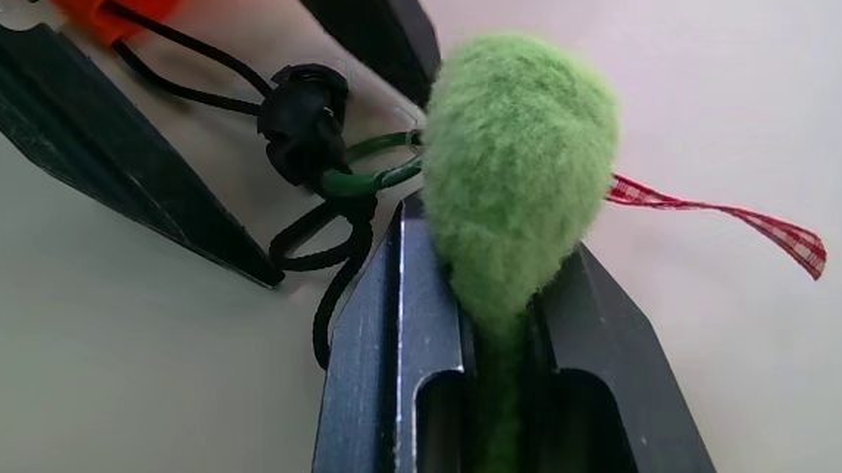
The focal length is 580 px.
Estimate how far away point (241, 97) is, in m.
0.132
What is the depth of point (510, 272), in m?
0.064
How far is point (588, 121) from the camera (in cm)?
6.8
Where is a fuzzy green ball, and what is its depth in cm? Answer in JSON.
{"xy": [519, 165], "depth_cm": 6.3}
